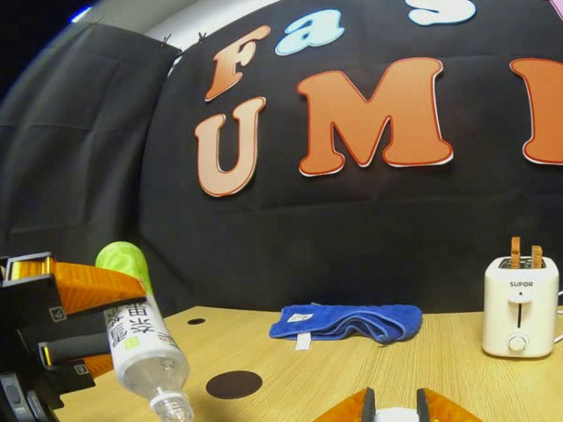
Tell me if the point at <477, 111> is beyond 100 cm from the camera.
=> No.
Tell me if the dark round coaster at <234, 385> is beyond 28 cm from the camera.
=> Yes.
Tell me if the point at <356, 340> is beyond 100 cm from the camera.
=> No.
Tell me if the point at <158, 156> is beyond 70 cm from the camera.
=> Yes.
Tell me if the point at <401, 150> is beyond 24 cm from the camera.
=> Yes.
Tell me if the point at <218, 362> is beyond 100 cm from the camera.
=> No.
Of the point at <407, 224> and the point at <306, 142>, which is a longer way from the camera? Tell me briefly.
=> My answer is the point at <306, 142>.
